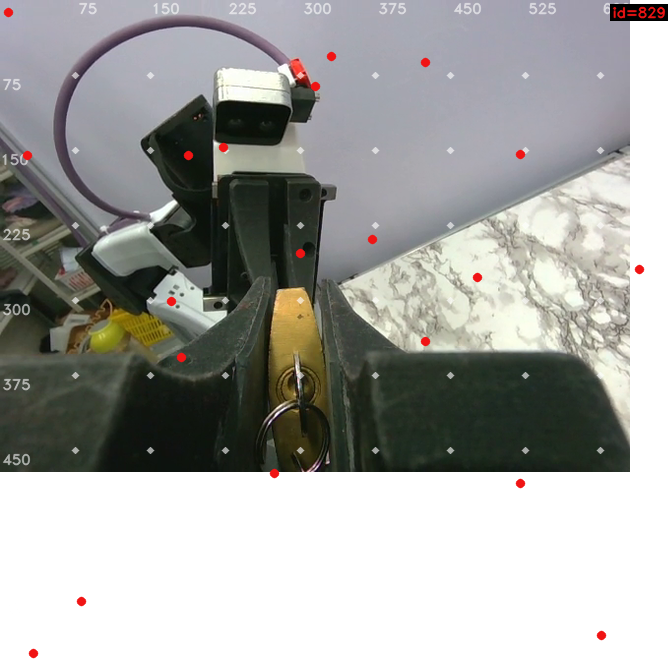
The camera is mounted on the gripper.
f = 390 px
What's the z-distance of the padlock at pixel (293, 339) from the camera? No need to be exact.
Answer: That's 4 inches.
